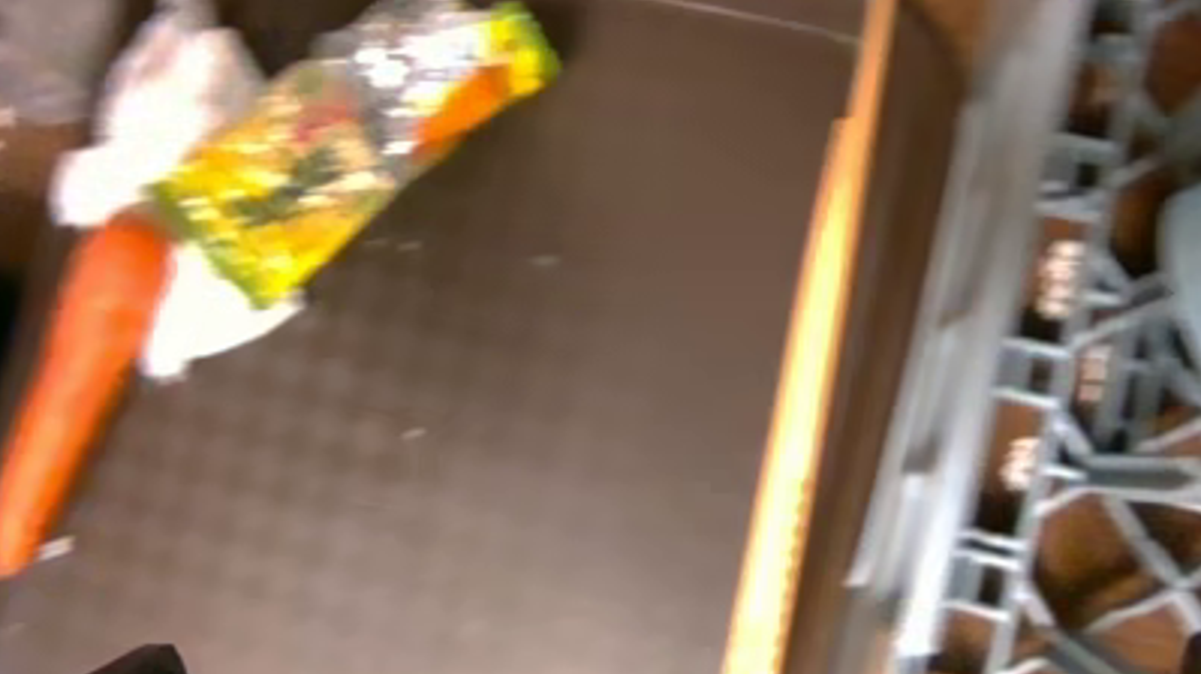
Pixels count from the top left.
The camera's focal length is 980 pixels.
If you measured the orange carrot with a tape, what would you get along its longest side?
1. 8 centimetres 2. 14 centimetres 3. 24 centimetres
2
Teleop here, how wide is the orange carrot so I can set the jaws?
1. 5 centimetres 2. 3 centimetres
2
